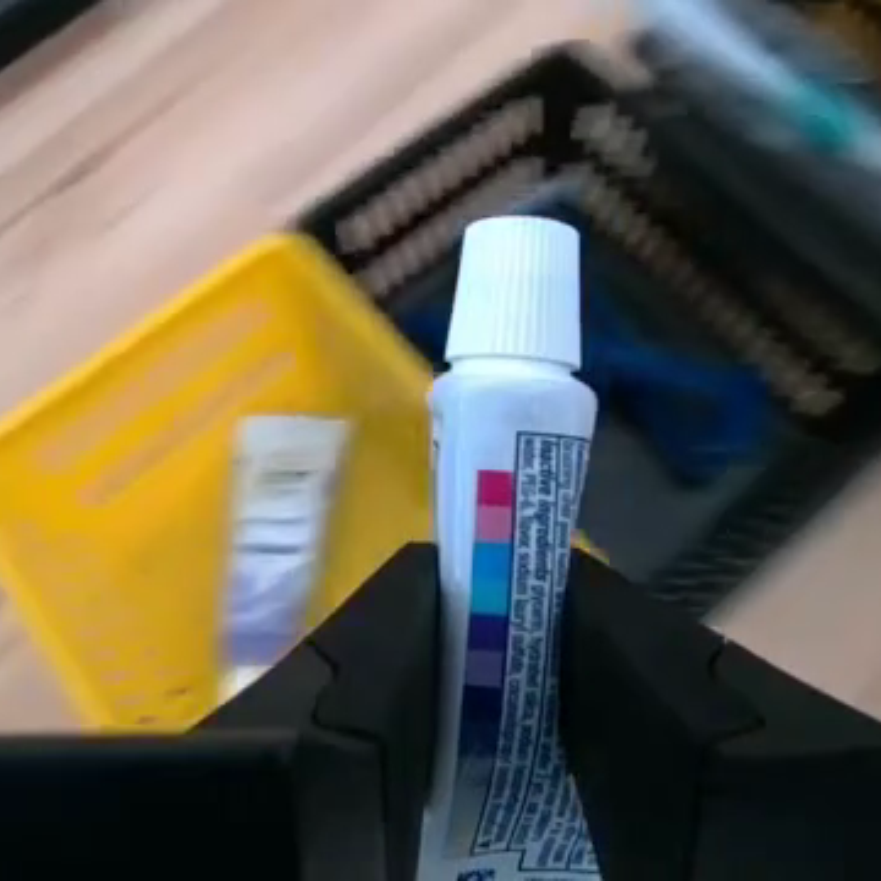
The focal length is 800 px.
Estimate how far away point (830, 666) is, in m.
0.231
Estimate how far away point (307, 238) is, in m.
0.228
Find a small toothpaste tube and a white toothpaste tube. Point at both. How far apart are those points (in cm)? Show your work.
Small toothpaste tube: at (292, 444), depth ≈ 24.7 cm
White toothpaste tube: at (515, 412), depth ≈ 9.0 cm
Difference across the image ≈ 5.0 cm
Depth difference = 24.7 − 9.0 = 15.7 cm
Straight-line distance = √(difference across the image² + depth difference²) = √(5.0² + 15.7²) = 16.5 cm
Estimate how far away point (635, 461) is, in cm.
25.3
